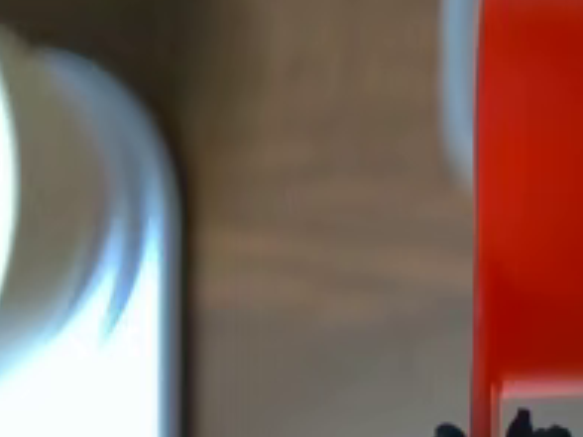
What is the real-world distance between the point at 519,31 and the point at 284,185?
0.288 m

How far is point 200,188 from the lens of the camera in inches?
15.86

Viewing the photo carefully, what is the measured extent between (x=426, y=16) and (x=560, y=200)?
27.8 cm

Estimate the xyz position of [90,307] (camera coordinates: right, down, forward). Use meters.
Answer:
(-0.072, 0.033, 0.378)

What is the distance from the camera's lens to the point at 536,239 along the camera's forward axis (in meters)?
0.096

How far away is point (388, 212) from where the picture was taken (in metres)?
0.363

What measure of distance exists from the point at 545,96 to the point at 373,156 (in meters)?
0.273

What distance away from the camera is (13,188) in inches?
12.21

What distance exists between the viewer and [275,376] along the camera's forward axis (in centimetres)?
38.1

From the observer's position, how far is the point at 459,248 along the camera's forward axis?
1.147ft

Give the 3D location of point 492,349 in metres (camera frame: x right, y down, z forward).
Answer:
(0.020, 0.013, 0.096)

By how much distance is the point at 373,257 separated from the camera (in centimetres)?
36.5

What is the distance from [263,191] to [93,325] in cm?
8.0

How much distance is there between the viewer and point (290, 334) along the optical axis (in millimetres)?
380

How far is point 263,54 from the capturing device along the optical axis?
0.393m

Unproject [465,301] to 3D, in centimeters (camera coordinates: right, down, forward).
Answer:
(6.4, 3.0, 34.7)

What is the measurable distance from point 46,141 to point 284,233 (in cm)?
9.7

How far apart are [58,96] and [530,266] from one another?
289 mm
